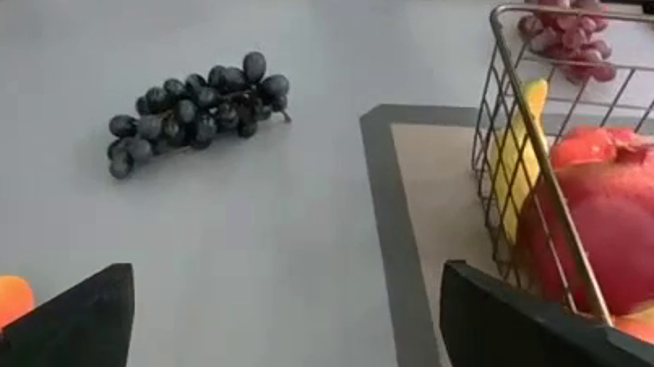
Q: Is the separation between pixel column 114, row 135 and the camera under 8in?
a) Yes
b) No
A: b)
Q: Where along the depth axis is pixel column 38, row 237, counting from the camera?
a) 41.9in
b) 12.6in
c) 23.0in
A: b)
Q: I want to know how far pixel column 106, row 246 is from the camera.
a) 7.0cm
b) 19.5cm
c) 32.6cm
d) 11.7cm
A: c)
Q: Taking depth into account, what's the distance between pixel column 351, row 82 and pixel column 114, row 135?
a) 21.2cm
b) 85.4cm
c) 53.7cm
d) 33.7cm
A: a)
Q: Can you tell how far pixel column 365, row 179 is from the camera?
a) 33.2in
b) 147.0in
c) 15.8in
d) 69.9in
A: c)
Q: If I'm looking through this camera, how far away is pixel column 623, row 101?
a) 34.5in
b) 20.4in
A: b)
